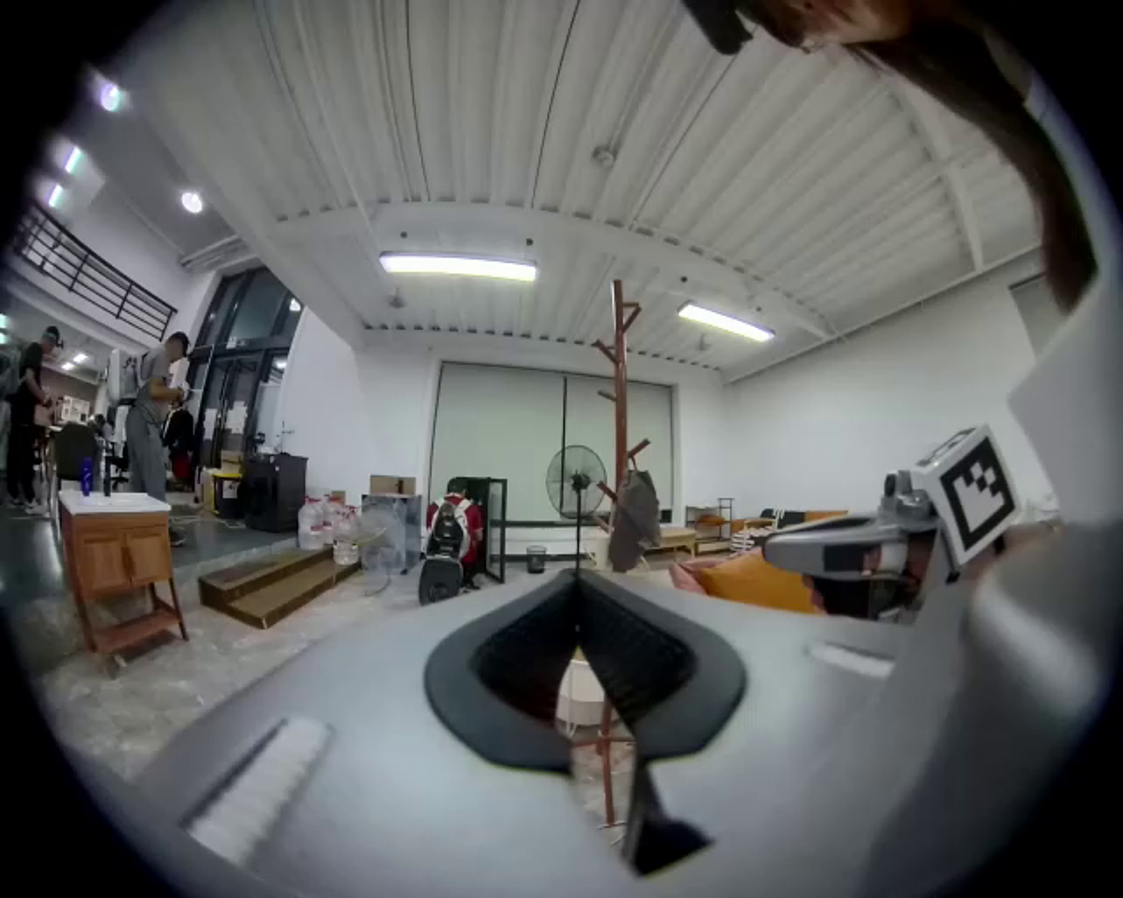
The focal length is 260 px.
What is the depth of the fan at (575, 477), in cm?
293.9
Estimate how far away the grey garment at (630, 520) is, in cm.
63.5
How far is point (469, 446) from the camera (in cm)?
325.3
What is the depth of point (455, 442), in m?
3.219
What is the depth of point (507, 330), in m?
3.156
